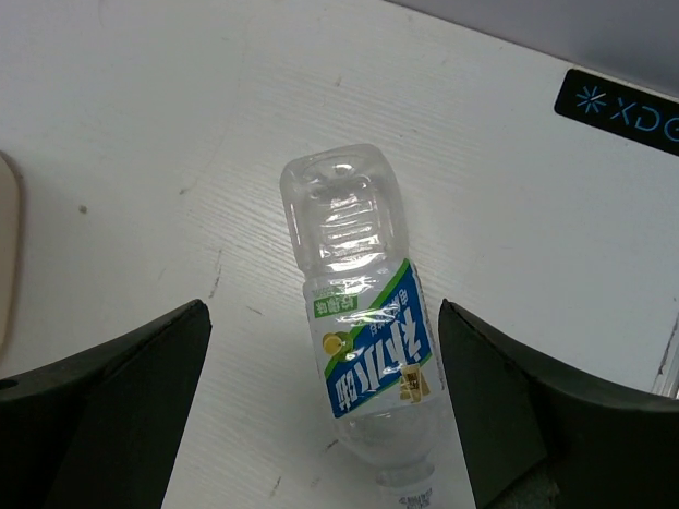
[request] Please report how much more distance separates the camera from point (410,87) than from point (654,484). No need to be exact.
[reply] ~239mm
[request] Quick one: the blue-white label near (362,322) or point (571,380), which is farther out from the camera?
[reply] the blue-white label near (362,322)
[request] How far away from the viewer does point (673,277) sit? No need to be exact.
[reply] ~261mm
[request] Could you estimate how far point (301,413) is from the camera? No need to be exact.
[reply] ~269mm
[request] Need depth of point (574,495) from the camera. No need to be exact.
[reply] ~66mm
[request] the depth at point (186,297)? No need to be exact.
[reply] ~285mm
